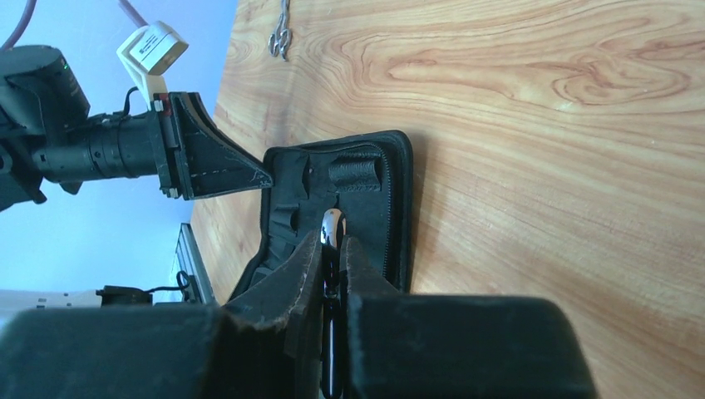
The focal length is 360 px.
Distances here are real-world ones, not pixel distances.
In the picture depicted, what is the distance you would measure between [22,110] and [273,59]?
271 millimetres

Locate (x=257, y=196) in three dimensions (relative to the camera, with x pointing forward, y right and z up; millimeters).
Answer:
(447, -115, 1)

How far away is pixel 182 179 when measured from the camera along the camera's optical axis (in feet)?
1.106

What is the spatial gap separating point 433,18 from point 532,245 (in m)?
0.155

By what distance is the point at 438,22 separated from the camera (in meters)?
0.221

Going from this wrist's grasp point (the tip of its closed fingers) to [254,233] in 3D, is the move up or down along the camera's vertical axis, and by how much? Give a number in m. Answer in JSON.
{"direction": "down", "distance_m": 0.027}

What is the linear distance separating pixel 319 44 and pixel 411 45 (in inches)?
5.76

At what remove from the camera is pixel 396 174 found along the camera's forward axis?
0.217 m

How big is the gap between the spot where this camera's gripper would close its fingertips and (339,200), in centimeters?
12.5

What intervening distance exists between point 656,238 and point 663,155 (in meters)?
0.028

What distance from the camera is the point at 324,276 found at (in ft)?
0.334

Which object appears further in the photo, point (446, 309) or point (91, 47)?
point (91, 47)

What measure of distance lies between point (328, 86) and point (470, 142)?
0.179m

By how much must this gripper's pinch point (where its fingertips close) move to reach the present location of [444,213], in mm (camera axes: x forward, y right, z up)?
(48, 59, 9)

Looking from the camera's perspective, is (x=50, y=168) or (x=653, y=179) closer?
(x=653, y=179)

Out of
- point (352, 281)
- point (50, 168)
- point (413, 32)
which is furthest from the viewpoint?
point (50, 168)

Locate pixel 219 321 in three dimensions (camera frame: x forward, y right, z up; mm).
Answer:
(34, -12, -12)

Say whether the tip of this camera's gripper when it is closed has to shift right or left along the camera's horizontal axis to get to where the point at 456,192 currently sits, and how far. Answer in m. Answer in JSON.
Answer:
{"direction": "right", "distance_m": 0.064}

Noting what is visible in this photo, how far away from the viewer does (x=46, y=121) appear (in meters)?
0.294

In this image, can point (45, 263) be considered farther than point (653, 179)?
Yes

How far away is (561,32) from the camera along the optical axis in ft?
0.513

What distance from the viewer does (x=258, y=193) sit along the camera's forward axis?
0.444 m

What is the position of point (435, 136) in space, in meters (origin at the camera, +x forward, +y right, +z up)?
(0.211, 0.051, 0.036)

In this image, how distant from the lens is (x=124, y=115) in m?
0.346

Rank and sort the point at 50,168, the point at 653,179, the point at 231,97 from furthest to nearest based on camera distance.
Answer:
the point at 231,97, the point at 50,168, the point at 653,179

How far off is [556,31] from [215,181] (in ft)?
1.000

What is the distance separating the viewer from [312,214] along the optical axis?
12.24 inches
